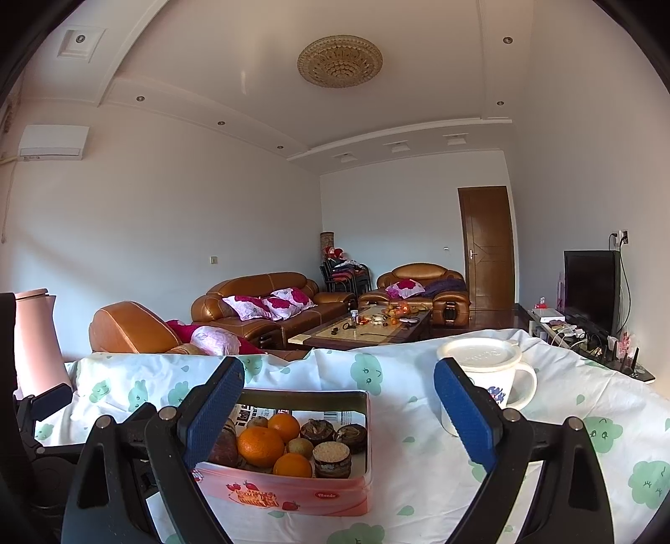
Which object has the greater depth, the spot at pixel 382,98 or the spot at pixel 225,443?
A: the spot at pixel 382,98 B: the spot at pixel 225,443
Answer: A: the spot at pixel 382,98
How far away does the spot at pixel 372,322 sit from the point where this was shot?
A: 127 cm B: 79 cm C: 206 cm D: 49 cm
Answer: C: 206 cm
The spot at pixel 282,120 or the spot at pixel 398,292: which one is nearer the camera?
A: the spot at pixel 282,120 B: the spot at pixel 398,292
Answer: A: the spot at pixel 282,120
is the spot at pixel 337,89 more distant from the lens than the spot at pixel 248,140
A: No B: Yes
Answer: A: No
